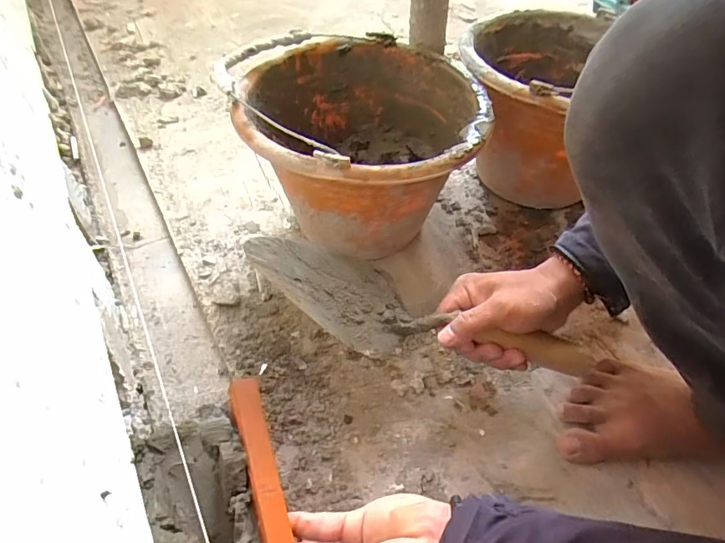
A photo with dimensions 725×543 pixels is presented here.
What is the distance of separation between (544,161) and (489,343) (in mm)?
257

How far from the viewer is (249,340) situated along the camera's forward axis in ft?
1.618

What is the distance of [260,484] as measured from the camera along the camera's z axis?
33.8 cm

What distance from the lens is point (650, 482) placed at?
0.422 meters

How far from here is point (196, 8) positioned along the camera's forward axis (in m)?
0.868

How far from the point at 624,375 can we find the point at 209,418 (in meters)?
0.385

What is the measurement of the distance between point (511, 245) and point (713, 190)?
15.84 inches

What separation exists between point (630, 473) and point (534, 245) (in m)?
0.268

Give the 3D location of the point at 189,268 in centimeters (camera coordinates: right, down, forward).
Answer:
(-19.7, -0.3, 55.0)

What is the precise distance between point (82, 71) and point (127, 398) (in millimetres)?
605

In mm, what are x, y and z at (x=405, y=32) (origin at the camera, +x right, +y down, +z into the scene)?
(84, -464, 915)

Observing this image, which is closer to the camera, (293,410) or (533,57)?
(293,410)

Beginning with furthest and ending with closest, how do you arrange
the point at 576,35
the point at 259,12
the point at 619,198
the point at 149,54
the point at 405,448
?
the point at 259,12 > the point at 149,54 > the point at 576,35 > the point at 405,448 > the point at 619,198

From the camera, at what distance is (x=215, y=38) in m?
0.816

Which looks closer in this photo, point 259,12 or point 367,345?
point 367,345

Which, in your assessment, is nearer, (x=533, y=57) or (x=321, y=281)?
(x=321, y=281)

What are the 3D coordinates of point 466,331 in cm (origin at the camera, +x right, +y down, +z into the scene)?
(8.3, 4.8, 37.7)

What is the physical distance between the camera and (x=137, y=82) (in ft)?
2.440

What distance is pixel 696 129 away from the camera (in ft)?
0.587

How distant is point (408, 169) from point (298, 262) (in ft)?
0.407

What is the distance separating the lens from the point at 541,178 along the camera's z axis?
22.09 inches

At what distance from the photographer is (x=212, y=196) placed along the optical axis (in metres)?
0.618

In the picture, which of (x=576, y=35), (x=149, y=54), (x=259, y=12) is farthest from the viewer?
(x=259, y=12)
